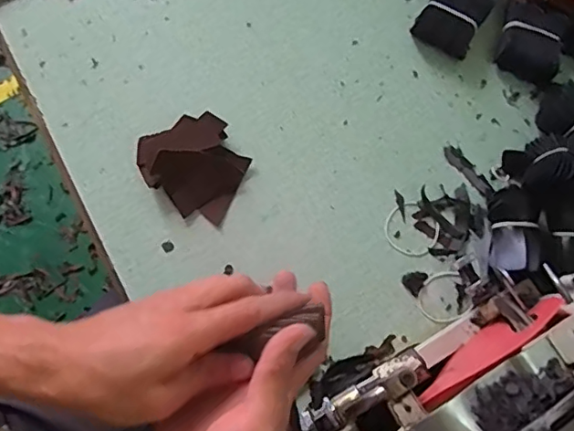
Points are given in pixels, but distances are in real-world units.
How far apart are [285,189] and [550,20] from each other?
31.5cm

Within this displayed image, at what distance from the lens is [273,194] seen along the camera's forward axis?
53.5 cm

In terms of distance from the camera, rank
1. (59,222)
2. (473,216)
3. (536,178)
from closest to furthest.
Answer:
1. (536,178)
2. (473,216)
3. (59,222)

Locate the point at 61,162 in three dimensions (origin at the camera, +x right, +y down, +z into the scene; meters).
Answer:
(-0.223, -0.053, 0.552)

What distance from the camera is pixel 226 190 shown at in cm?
53.1

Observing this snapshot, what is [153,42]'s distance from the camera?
1.845 feet

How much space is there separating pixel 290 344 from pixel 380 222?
0.820 feet

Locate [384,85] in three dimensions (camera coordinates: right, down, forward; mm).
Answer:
(100, -132, 549)

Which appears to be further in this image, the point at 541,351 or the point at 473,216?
the point at 473,216

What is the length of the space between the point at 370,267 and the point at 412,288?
0.044 meters

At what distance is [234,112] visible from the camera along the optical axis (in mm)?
545

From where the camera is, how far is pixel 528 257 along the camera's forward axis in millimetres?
470

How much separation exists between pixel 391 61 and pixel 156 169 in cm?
25.9

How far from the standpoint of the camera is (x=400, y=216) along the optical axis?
0.524 meters

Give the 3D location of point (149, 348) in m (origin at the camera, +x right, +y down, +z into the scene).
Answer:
(-0.076, 0.074, 0.308)

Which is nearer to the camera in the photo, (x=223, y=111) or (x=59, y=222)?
(x=223, y=111)

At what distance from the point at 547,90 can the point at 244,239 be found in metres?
0.336

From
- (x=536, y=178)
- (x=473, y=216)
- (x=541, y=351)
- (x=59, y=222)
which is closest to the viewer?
(x=541, y=351)

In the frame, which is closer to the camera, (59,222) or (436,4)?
(436,4)

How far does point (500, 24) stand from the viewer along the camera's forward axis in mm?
540

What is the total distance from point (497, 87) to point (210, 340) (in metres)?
0.395

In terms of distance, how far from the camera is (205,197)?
52.7cm

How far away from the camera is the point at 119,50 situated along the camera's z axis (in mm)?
563
